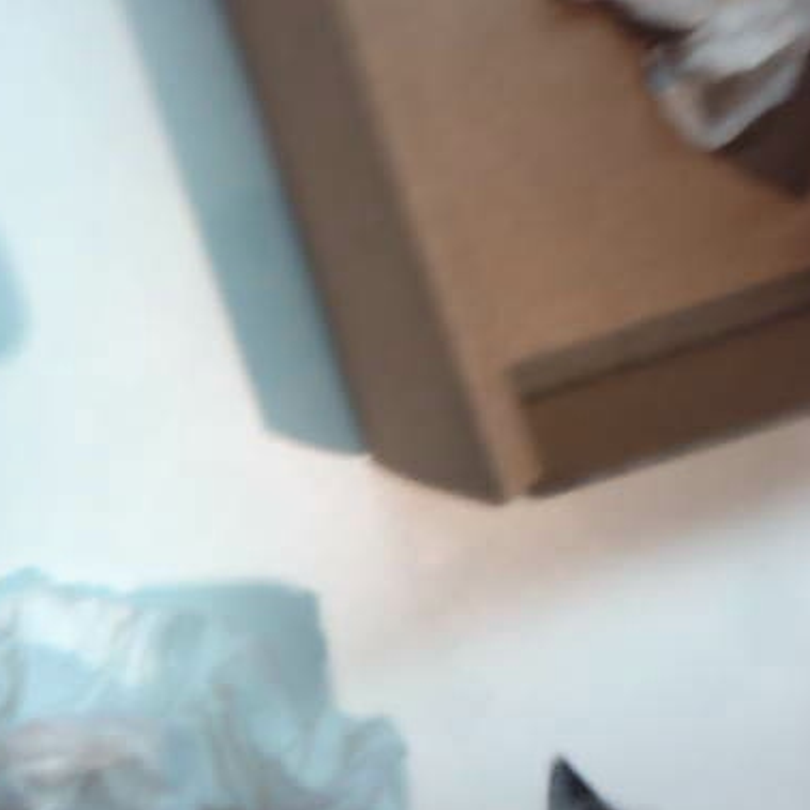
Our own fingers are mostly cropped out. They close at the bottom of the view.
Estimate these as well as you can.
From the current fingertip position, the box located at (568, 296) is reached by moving 5 cm right, 2 cm up and 9 cm forward.
